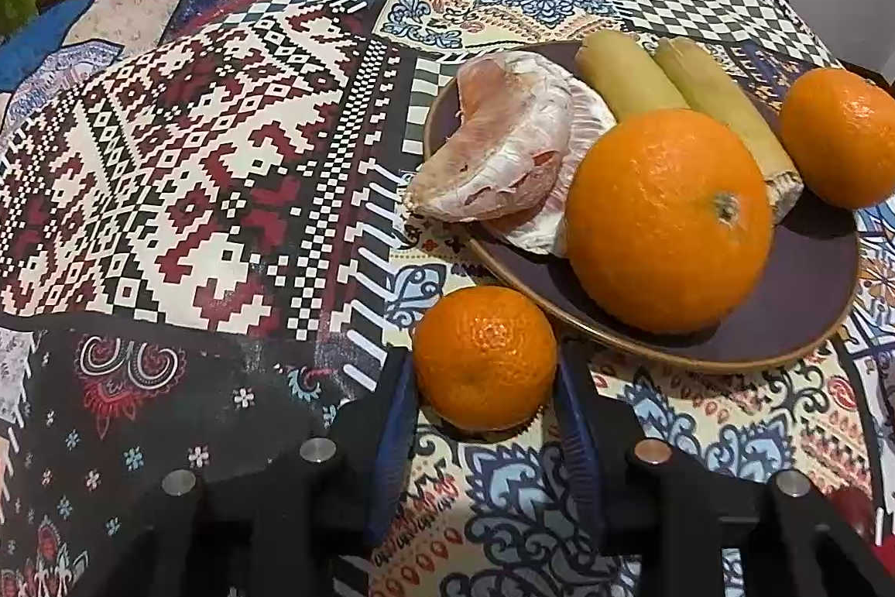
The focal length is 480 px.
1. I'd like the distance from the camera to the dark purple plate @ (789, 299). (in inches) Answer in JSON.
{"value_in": 5.8}
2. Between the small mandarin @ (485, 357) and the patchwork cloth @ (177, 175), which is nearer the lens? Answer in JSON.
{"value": "small mandarin"}
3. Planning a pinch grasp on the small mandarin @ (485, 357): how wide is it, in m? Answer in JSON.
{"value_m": 0.034}
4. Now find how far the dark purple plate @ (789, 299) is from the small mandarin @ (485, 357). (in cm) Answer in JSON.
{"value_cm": 11.9}
